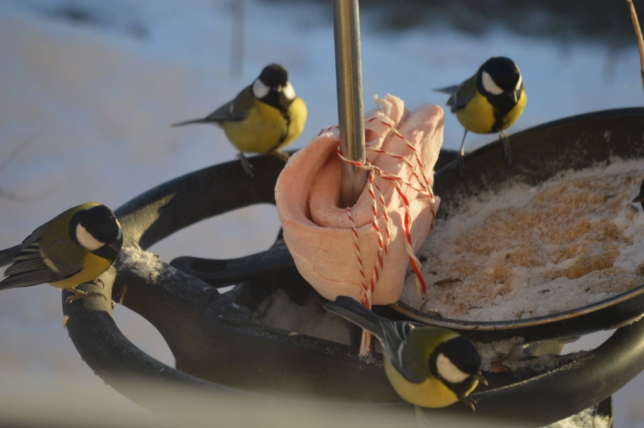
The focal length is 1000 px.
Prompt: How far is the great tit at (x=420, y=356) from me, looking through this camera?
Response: 71.1 centimeters

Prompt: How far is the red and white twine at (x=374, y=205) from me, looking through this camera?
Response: 75.3 centimeters

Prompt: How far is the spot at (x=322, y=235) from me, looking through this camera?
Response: 76.0 centimeters

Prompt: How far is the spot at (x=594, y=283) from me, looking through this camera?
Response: 78.8 centimeters

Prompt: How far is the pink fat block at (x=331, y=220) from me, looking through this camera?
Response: 77.1 centimeters

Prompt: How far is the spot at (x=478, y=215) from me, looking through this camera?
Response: 94.3 centimeters

